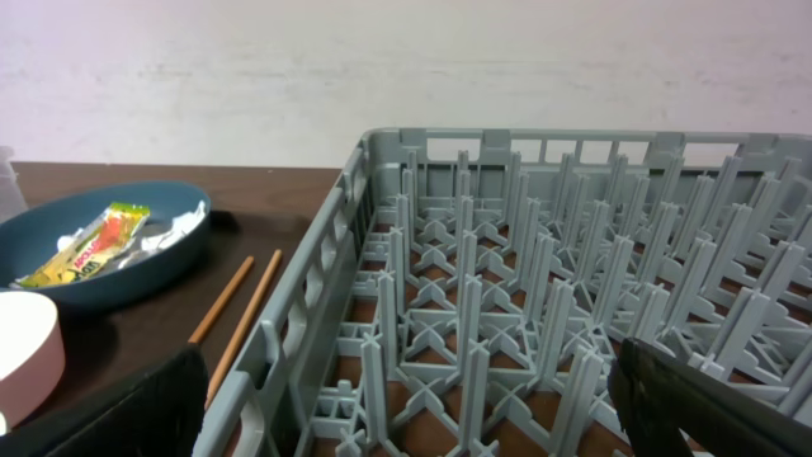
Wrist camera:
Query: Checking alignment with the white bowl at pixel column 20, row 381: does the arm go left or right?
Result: Left.
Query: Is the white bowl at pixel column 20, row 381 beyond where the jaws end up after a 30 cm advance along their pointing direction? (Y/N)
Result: N.
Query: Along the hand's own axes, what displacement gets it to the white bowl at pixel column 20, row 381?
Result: Left: 23.7 cm; down: 12.1 cm; forward: 11.7 cm.
